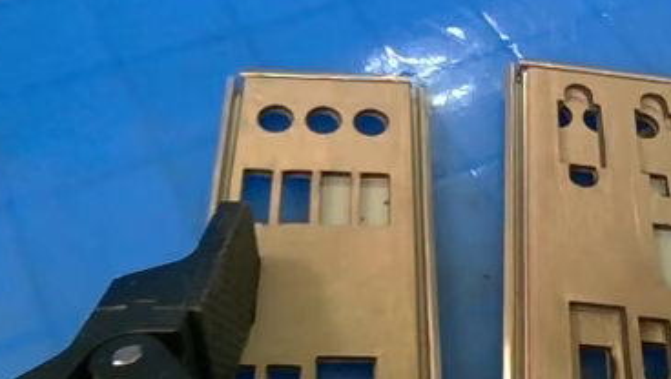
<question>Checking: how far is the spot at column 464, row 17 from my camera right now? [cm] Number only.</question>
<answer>22.1</answer>
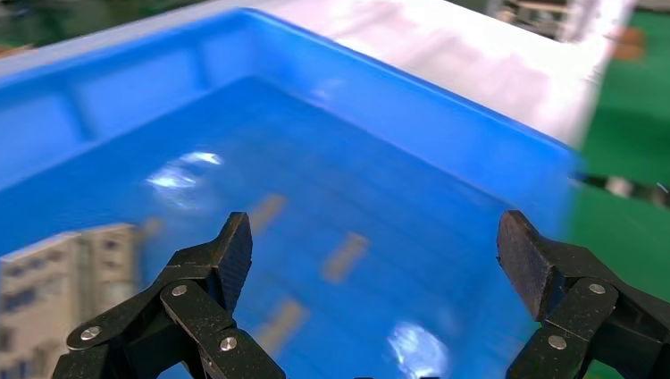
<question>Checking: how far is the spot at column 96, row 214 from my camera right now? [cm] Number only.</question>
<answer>28.6</answer>
